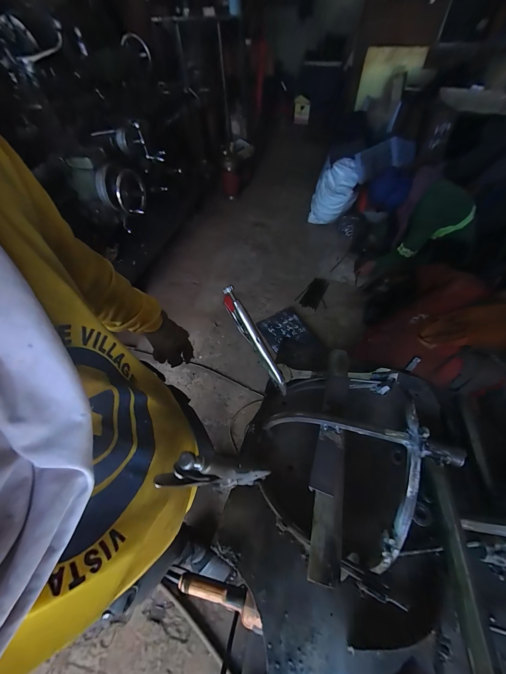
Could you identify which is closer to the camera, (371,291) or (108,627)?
(108,627)

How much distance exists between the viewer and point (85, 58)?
4.596 ft

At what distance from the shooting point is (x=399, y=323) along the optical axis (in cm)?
102.2

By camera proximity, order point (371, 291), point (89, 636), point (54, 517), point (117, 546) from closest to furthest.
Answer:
point (54, 517)
point (117, 546)
point (89, 636)
point (371, 291)

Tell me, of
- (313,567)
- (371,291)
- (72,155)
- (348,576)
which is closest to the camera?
(313,567)

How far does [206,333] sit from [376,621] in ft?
4.74

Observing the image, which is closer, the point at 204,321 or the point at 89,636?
the point at 89,636

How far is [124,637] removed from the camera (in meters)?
0.86

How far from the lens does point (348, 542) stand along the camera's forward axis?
13.02 inches

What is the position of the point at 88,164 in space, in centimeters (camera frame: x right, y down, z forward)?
(-69.0, -72.4, 113.0)

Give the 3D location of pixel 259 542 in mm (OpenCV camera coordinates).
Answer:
(8, 251, 330)

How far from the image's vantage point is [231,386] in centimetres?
140.7

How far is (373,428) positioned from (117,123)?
177.1 cm

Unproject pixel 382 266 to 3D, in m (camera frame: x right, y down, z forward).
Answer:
(0.805, -0.440, 1.680)

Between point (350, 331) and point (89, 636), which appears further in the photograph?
point (350, 331)

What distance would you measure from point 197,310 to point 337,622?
4.997 ft

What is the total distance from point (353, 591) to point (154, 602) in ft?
3.19

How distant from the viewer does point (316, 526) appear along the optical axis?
30.1cm

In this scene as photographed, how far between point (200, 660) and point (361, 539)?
93.4cm

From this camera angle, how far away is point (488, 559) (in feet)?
1.07

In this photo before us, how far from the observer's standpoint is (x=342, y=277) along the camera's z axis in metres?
1.91

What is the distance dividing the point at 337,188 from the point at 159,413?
2286 mm

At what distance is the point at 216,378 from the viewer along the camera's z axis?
4.709 ft
